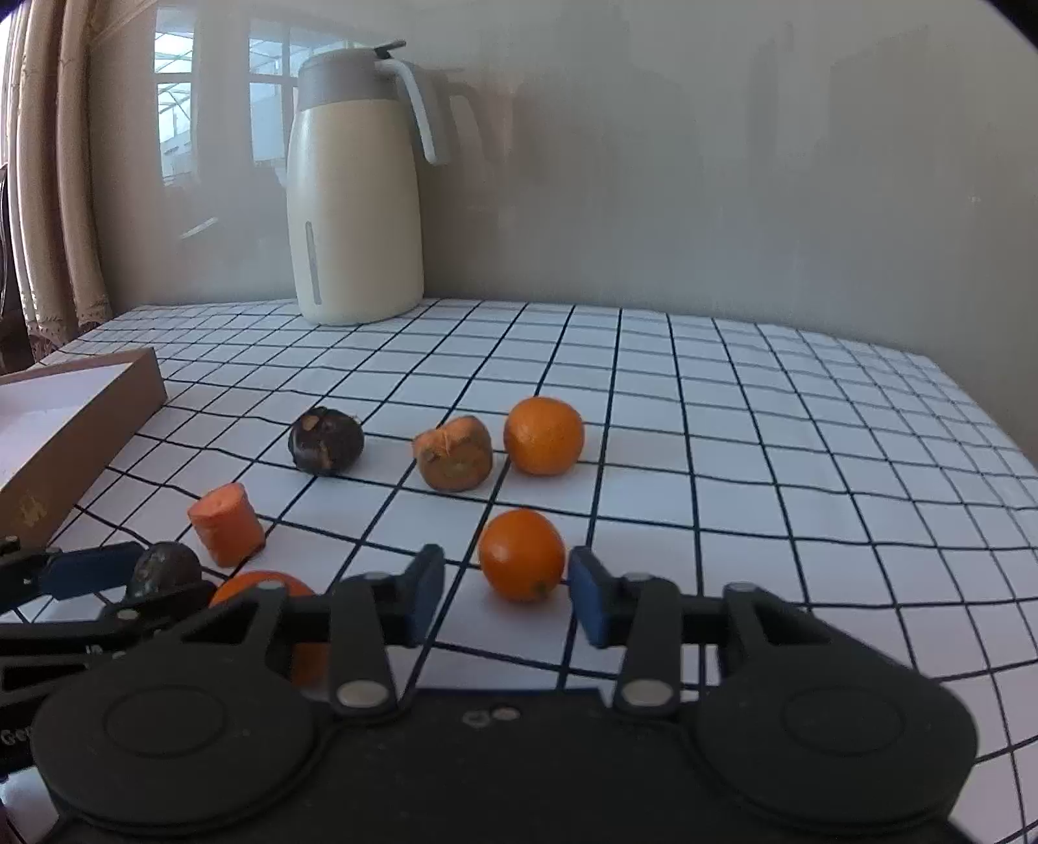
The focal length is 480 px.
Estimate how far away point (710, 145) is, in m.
0.370
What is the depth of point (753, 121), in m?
0.344
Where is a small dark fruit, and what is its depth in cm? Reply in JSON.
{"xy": [325, 441], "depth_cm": 22.8}
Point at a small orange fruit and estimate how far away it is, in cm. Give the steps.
Position in the image: (520, 546)
Edges: (521, 509), (521, 601)
Size in the image = 601 - 509 = 92 px
Actual size: about 3.3 cm
Depth = focal length * actual size / size in the image = 480 * 3.3 / 92 = 17.2 cm
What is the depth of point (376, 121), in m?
0.349
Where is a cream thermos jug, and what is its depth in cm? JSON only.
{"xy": [355, 224], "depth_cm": 38.4}
